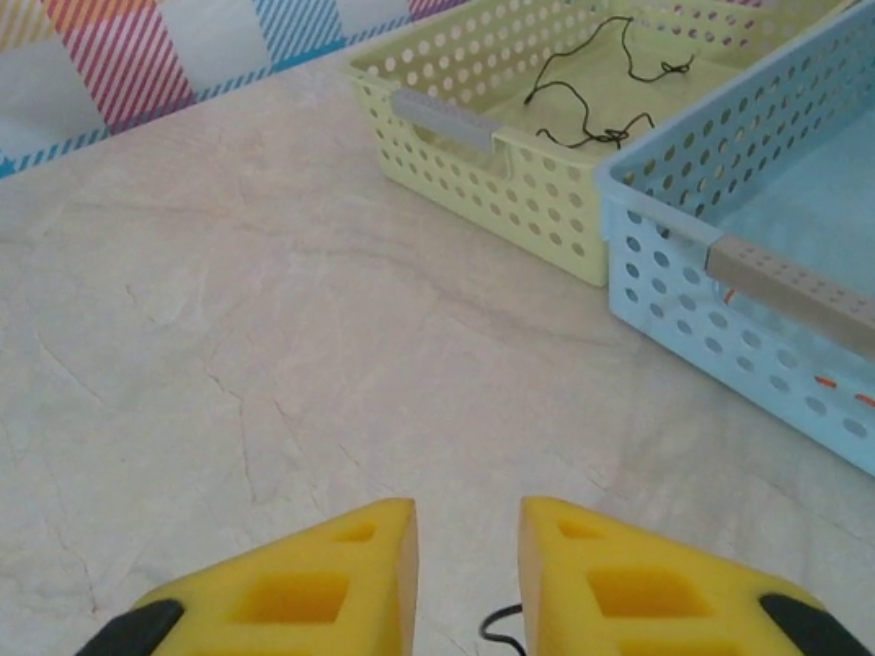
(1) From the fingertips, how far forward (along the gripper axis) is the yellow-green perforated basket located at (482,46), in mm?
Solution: 428 millimetres or so.
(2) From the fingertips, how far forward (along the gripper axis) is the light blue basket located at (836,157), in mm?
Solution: 319 millimetres or so.
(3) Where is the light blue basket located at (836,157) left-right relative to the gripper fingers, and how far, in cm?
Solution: Just about 22.9 centimetres right.
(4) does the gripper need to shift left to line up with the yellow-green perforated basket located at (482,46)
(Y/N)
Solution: N.
